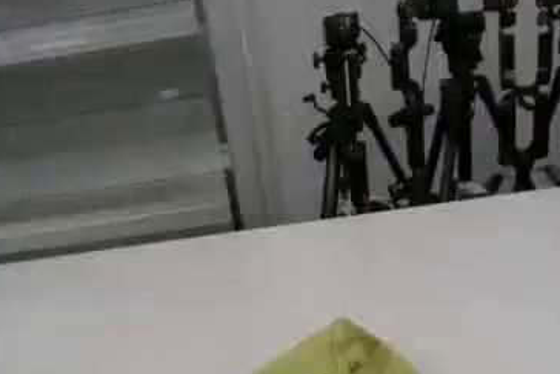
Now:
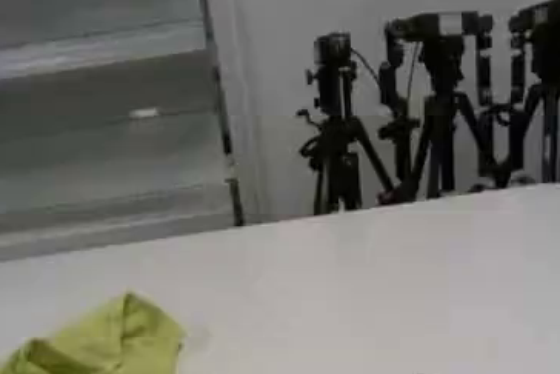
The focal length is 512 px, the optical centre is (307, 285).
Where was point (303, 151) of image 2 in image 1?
[312, 138]
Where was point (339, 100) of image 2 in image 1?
[345, 86]
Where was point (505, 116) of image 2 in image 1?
[529, 99]
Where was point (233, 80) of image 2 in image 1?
[239, 63]
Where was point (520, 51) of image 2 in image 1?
[548, 28]
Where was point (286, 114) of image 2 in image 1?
[294, 98]
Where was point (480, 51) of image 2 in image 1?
[503, 29]
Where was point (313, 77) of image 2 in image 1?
[319, 60]
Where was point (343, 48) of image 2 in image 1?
[350, 29]
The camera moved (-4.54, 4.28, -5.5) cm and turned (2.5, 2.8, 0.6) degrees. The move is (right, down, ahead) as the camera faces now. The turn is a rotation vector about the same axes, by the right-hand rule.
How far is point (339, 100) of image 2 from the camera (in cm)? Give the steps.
Same point in image 1: (345, 86)
Lens distortion: small
With the camera's turn undone = (345, 86) rotated by (-2.5, -2.8, -0.6) degrees = (318, 111)
Parallax in x = 318 - 339 = -21 px
Pixels from centre = 318 - 307 = 11 px
Depth = (focal length * move right - pixels from centre * move ahead) / parallax = (512 * (-4.54) - 11 * (-5.5)) / (-21) = (-2324.48 - (-60.5)) / (-21) = -2263.98 / (-21) = 107.8 cm
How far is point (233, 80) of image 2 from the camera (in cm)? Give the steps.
Same point in image 1: (239, 63)
Lens distortion: small
With the camera's turn undone = (239, 63) rotated by (-2.5, -2.8, -0.6) degrees = (213, 88)
Parallax in x = 213 - 233 = -20 px
Pixels from centre = 213 - 307 = -94 px
Depth = (focal length * move right - pixels from centre * move ahead) / parallax = (512 * (-4.54) - (-94) * (-5.5)) / (-20) = (-2324.48 - 517) / (-20) = -2841.48 / (-20) = 142.1 cm
